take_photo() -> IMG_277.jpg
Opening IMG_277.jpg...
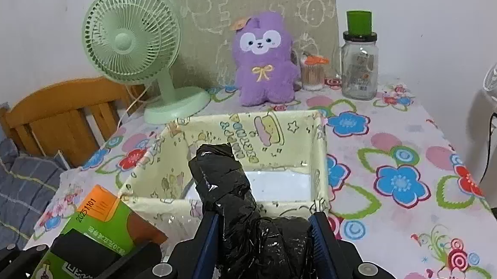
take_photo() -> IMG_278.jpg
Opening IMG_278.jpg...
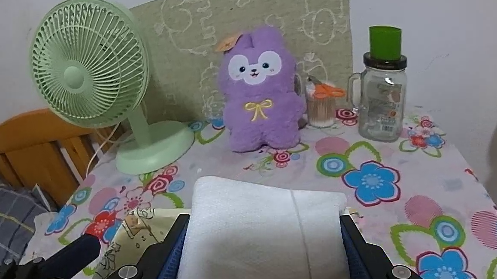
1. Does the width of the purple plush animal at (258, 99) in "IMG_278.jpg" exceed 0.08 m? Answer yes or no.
Yes.
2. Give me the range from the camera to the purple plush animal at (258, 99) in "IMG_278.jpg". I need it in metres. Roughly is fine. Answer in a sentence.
Judging by eye, the purple plush animal at (258, 99) in "IMG_278.jpg" is 0.41 m from the camera.
